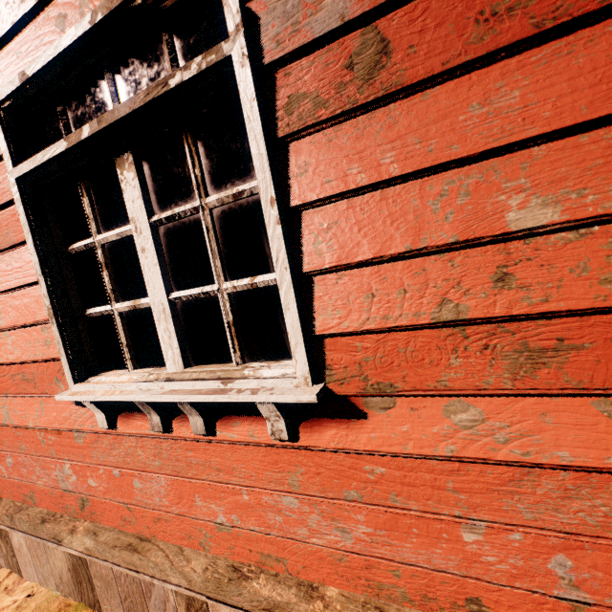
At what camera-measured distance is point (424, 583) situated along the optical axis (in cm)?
107

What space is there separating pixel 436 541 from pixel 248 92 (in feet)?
5.15

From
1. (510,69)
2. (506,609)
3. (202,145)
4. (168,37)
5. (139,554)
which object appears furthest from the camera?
(202,145)

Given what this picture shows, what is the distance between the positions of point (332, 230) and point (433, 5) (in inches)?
23.6

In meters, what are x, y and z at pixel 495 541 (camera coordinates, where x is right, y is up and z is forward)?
(0.59, -0.73, 0.95)

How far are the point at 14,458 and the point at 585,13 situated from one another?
347 cm

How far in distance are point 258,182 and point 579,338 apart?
39.0 inches

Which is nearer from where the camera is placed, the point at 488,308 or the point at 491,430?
the point at 488,308

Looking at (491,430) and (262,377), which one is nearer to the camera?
(491,430)

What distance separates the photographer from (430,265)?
88 cm

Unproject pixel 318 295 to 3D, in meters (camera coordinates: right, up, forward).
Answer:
(0.04, 0.04, 1.02)

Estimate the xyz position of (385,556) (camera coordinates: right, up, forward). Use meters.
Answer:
(0.29, -0.89, 1.09)

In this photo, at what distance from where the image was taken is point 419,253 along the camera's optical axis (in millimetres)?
876

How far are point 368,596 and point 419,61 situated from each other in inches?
69.6

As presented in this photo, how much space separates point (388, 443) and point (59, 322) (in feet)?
5.52

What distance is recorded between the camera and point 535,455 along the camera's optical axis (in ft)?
2.78

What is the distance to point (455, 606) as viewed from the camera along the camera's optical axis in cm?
103

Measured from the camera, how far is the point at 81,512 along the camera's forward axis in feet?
6.23

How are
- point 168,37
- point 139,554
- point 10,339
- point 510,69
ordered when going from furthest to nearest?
point 10,339 > point 139,554 > point 168,37 > point 510,69

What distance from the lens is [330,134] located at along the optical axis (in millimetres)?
919

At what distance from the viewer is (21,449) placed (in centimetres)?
205

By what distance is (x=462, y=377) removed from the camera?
2.91 ft

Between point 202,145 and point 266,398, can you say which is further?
point 202,145
